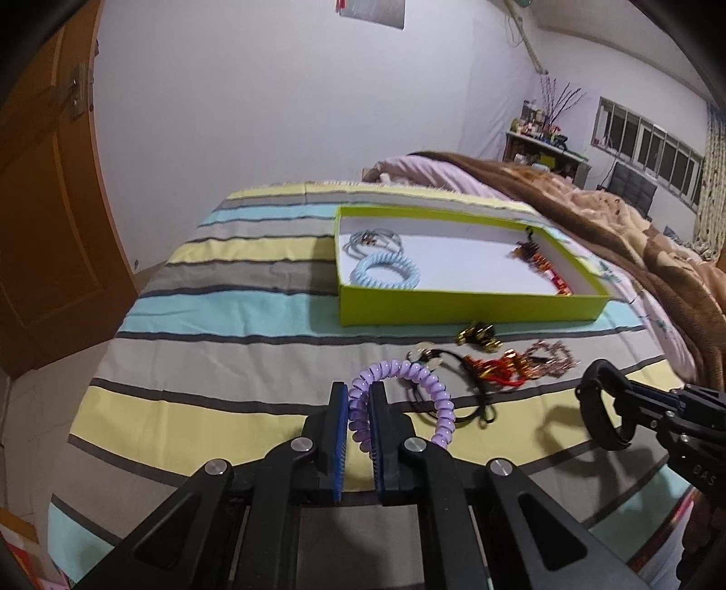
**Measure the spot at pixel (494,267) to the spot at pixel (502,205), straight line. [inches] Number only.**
10.4

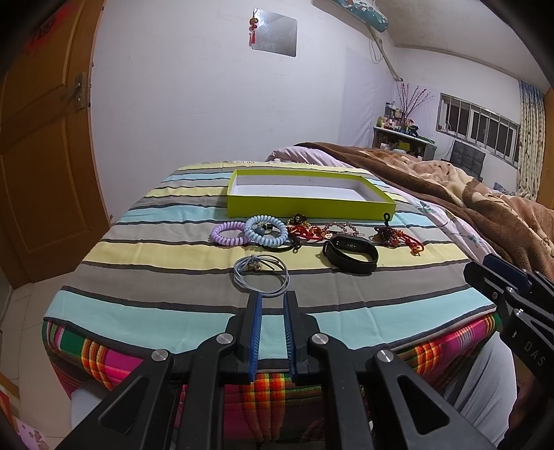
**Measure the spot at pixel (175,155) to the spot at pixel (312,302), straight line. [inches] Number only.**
53.4

